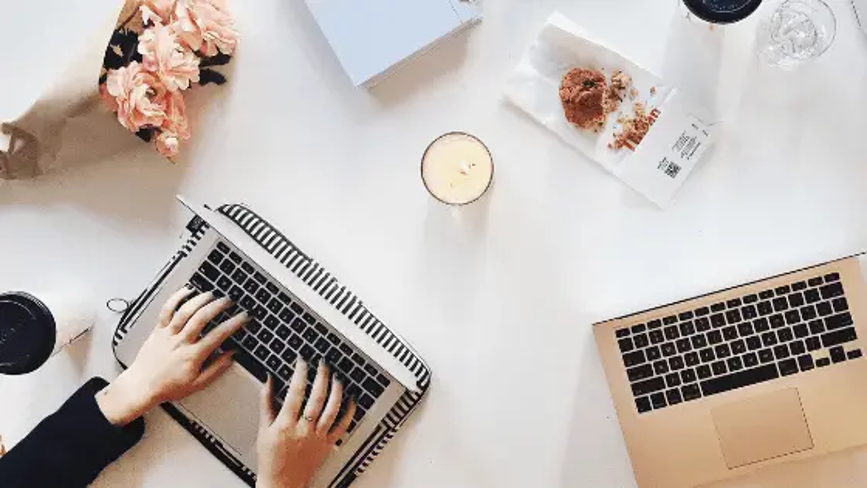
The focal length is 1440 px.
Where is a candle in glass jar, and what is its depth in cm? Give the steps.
Pixel: (457, 168)
Edge pixels: (426, 151), (490, 186)
Size in the image = √((490 - 426)² + (186 - 151)²) = 73 px
True size ≈ 8.7 cm
Depth = focal length · true size / size in the image = 1440 · 8.7 / 73 = 171.6 cm
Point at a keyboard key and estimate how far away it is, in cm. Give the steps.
Pixel: (739, 380)
Edge pixels: (702, 389), (776, 369)
Size in the image = √((776 - 702)² + (389 - 369)²) = 77 px
True size ≈ 8.8 cm
Depth = focal length · true size / size in the image = 1440 · 8.8 / 77 = 164.6 cm
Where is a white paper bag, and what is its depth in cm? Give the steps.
Pixel: (649, 87)
Edge pixels: (528, 50), (691, 169)
Size in the image = √((691 - 528)² + (169 - 50)²) = 202 px
True size ≈ 23.8 cm
Depth = focal length · true size / size in the image = 1440 · 23.8 / 202 = 169.7 cm
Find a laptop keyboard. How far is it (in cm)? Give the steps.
Pixel: (739, 341)
Edge pixels: (627, 372), (850, 316)
Size in the image = √((850 - 627)² + (372 - 316)²) = 230 px
True size ≈ 26.2 cm
Depth = focal length · true size / size in the image = 1440 · 26.2 / 230 = 164.0 cm
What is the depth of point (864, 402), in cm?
164.2
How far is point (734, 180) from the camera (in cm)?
170.2
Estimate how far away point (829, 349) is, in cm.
163.5
